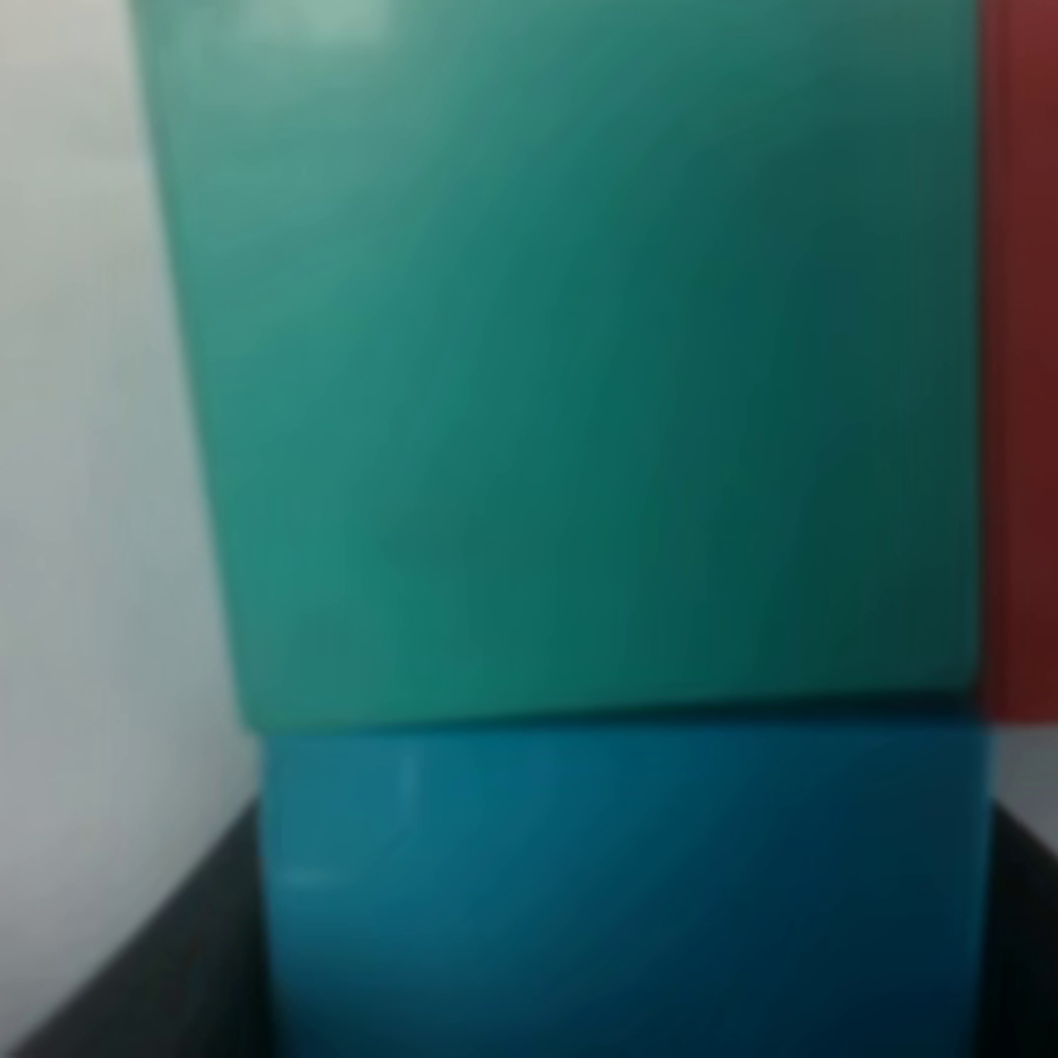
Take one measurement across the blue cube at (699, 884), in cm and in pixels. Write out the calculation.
Physical span ≈ 4.4 cm
Edge pixels: (265, 884), (983, 884)
Span in pixels = 983 - 265 = 718 px
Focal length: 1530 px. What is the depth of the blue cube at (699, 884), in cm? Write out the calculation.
Depth = focal length × physical span / span in pixels = 1530 × 4.4 / 718 = 9.4 cm
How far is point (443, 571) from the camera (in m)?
0.087
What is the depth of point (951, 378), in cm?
8.4
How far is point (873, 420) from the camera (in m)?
0.085
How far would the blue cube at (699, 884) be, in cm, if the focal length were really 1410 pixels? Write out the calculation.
Depth = focal length × physical span / span in pixels = 1410 × 4.4 / 718 = 8.6 cm
